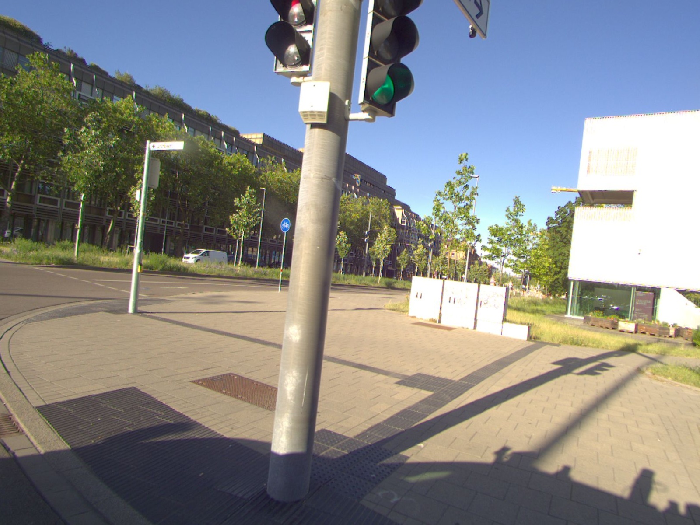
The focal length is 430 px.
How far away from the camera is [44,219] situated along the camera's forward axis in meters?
50.6

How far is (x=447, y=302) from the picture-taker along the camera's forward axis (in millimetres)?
13960

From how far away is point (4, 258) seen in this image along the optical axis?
59.1ft

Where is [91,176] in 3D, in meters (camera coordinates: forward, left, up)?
(19.23, 10.96, 3.49)

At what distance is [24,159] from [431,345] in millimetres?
49132

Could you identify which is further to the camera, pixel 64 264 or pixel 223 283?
pixel 223 283

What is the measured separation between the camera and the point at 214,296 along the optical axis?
1481 cm

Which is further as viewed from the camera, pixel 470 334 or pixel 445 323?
pixel 445 323

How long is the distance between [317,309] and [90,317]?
7379 mm

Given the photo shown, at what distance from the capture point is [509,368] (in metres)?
7.59

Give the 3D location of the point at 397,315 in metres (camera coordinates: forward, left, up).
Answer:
(15.05, -1.69, -1.78)

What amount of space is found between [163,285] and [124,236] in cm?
5342

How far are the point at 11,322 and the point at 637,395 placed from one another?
10008 mm

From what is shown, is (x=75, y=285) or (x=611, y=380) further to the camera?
(x=75, y=285)

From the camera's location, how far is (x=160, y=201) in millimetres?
51434

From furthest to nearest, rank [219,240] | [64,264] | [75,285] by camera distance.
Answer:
1. [219,240]
2. [64,264]
3. [75,285]

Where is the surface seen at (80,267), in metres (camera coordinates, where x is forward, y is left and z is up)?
(18.26, 10.89, -0.19)

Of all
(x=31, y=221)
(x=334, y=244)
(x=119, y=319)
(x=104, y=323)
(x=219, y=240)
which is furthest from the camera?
(x=219, y=240)

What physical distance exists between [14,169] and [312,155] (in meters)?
57.7

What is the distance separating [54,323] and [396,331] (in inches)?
276

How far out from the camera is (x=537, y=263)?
4126 centimetres

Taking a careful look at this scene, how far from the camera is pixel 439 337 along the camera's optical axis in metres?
10.6

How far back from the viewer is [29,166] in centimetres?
4867
